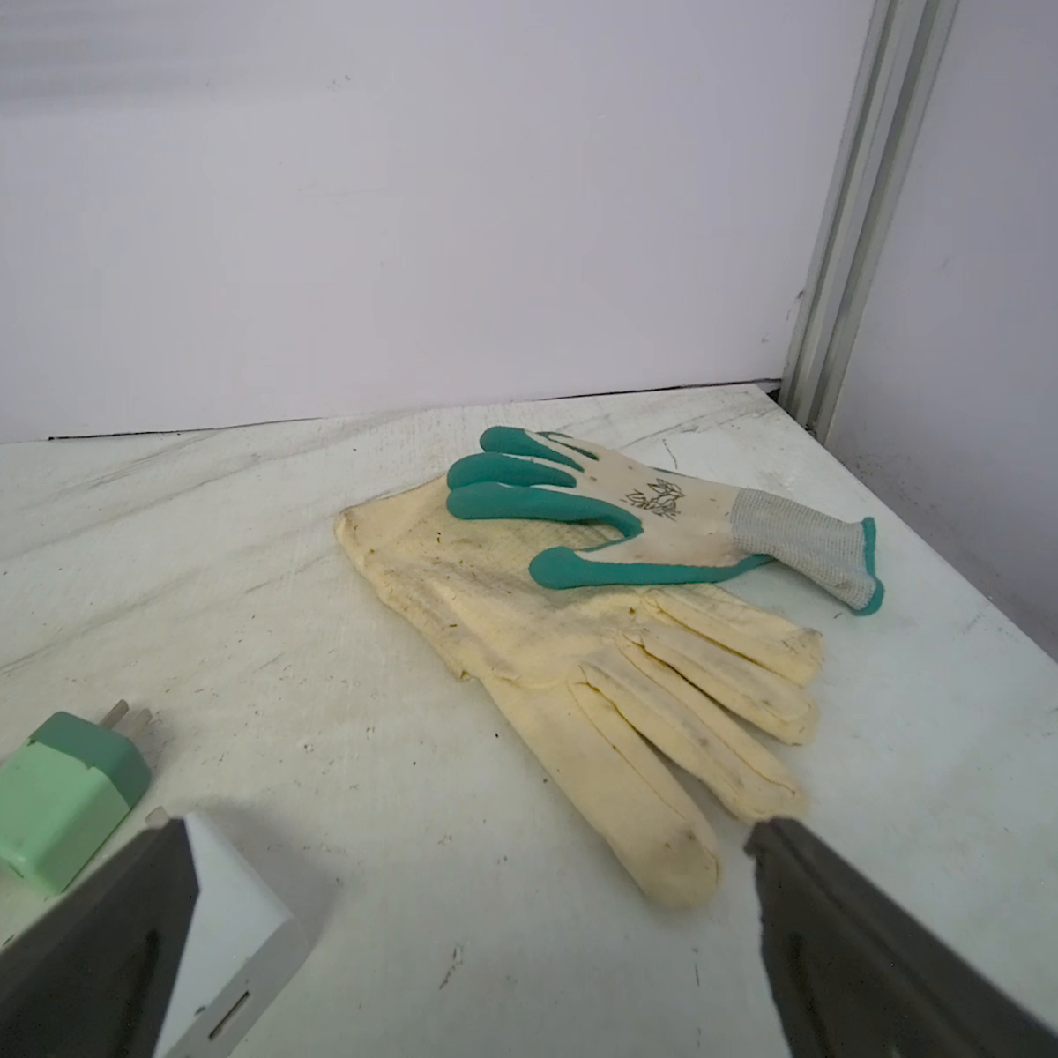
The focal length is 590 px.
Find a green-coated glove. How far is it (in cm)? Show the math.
Location: (704, 531)
Edges: (448, 481), (882, 599)
Size in pixels = sqrt((882 - 448)^2 + (599 - 481)^2) = 450 px
Physical size ≈ 23.3 cm
Depth = focal length * physical size / size in pixels = 590 * 23.3 / 450 = 30.5 cm
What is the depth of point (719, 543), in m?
0.309
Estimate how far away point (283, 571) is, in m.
0.338
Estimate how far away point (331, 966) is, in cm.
18.6
